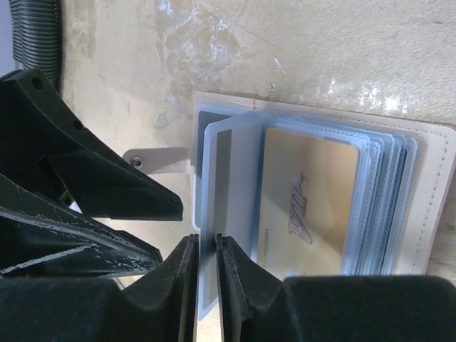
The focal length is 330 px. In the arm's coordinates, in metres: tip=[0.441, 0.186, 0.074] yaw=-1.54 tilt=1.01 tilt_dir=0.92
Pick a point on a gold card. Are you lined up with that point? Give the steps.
Gold card: pixel (308, 174)
Where the gripper would land if lowered straight down: (220, 220)
Gap right in the picture ≈ 0.027 m
Gap up in the picture ≈ 0.024 m
Picture right, in the arm's axes = (cos(yaw), sin(yaw)) = (cos(-1.54), sin(-1.54)) = (0.031, -1.000)
Picture up, in the arm's axes = (-sin(yaw), cos(yaw)) = (1.000, 0.031)
Move = gap right * picture right + gap up * picture up = 0.027 * (0.031, -1.000) + 0.024 * (1.000, 0.031) = (0.025, -0.026) m
New position = tip + move = (0.441, 0.186) + (0.025, -0.026) = (0.466, 0.160) m
Length of the move = sqrt(0.025^2 + (-0.026)^2) = 0.036 m
Lined up (within 0.02 m)? 0.036 >= 0.02, so no
